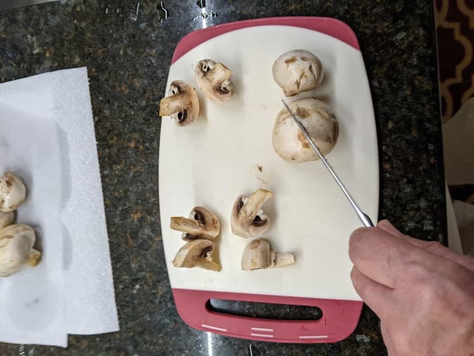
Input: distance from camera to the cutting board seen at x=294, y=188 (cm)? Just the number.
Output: 53.3
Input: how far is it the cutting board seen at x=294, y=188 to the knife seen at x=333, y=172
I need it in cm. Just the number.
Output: 5.4
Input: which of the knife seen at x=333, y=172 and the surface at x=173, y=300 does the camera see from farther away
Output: surface at x=173, y=300
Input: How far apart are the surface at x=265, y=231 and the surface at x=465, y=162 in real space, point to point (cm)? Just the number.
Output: 27.3
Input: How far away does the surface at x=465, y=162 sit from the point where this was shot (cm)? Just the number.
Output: 65.2
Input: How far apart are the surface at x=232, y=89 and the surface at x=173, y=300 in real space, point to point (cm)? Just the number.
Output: 22.8
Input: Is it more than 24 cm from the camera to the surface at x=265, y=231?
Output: yes
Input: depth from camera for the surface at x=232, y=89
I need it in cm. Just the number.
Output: 53.8
